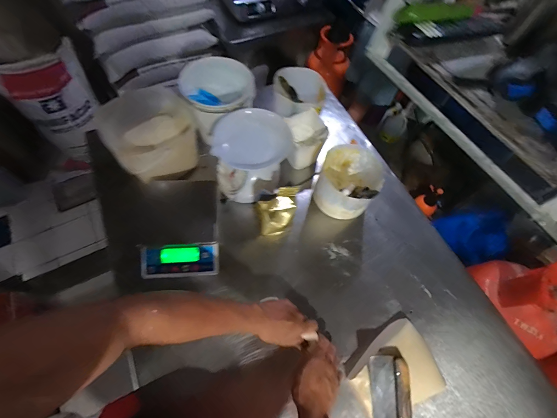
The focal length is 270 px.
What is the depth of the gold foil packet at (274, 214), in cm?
70.5
